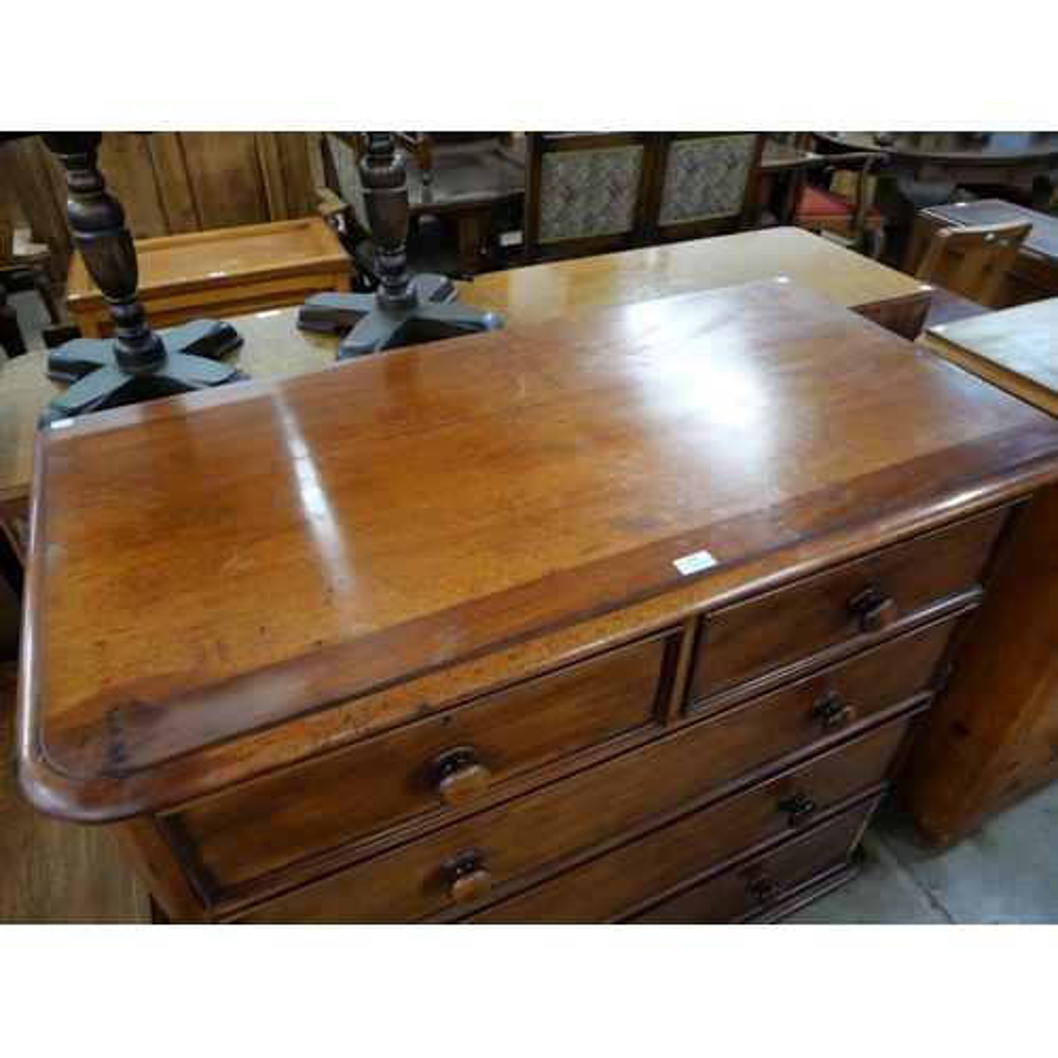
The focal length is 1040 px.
[request] How far away does the wooden storage box at column 219, row 274 sit from the point where this was shot, in meters? Leave out the unit.
[reply] 2.48
[request] The light wood table at column 712, row 271 or the dark wooden column leg at column 119, row 288, farther from camera?
[reply] light wood table
[request] how long is the wooden storage box at column 219, row 274 actually, not in the image
(in meters) Leave out the unit.
[reply] 0.69
[request] Report the longest visible dimension of the brown wooden drawer at column 585, row 824. (in meters) Leave out the unit.
[reply] 0.92
